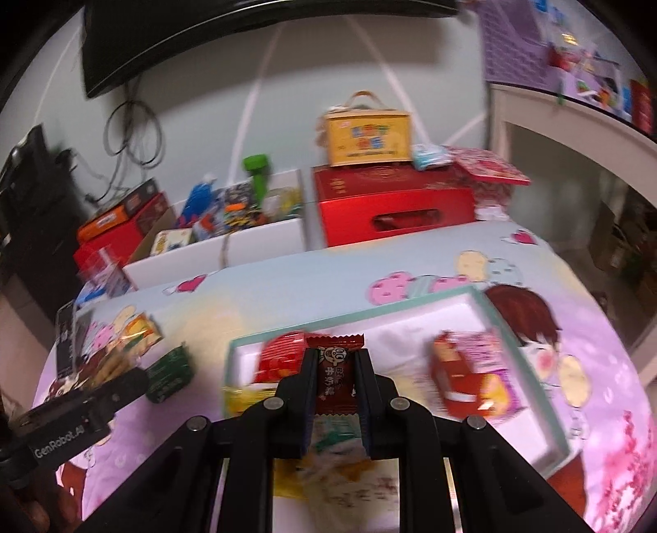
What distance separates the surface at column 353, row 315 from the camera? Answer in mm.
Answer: 266
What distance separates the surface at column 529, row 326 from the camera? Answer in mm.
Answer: 229
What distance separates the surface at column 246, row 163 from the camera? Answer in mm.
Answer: 547
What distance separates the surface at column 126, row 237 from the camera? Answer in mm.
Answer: 468
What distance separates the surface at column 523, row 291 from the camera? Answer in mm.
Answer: 264
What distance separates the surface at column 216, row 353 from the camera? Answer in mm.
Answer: 278
